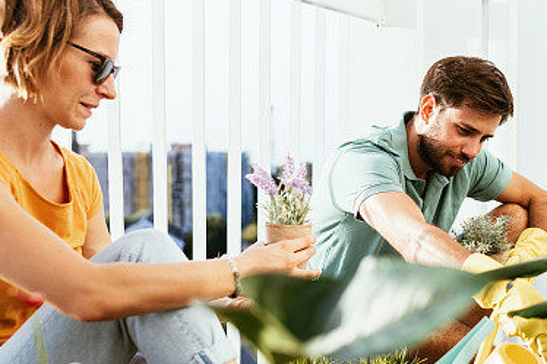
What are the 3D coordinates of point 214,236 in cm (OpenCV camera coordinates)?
(-18, 17, 260)

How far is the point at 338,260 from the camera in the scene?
2.27m

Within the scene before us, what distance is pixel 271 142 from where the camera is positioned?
110 inches

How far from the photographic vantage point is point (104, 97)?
1.58 meters

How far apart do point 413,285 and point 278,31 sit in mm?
2299

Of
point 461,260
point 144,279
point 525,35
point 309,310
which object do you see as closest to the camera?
point 309,310

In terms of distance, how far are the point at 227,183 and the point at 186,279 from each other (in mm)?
1321

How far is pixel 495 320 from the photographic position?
143 centimetres

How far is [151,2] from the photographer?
2.30m

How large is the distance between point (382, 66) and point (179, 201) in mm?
1142

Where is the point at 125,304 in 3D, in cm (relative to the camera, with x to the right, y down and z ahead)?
(-23, 19, 127)

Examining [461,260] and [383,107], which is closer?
[461,260]

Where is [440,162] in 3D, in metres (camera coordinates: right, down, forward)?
(0.47, -0.05, 2.23)

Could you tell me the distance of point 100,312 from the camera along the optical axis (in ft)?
4.14

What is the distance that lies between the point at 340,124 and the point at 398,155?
100 cm

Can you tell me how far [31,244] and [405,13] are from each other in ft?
7.44

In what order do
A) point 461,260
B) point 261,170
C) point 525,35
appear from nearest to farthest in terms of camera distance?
point 461,260 < point 261,170 < point 525,35

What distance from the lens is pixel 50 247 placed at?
49.6 inches

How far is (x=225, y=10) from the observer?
2.54 meters

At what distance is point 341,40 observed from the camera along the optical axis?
3.20m

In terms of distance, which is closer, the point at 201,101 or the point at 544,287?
the point at 201,101

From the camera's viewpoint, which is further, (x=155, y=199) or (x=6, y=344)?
(x=155, y=199)

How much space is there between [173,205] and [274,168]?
1.56 feet
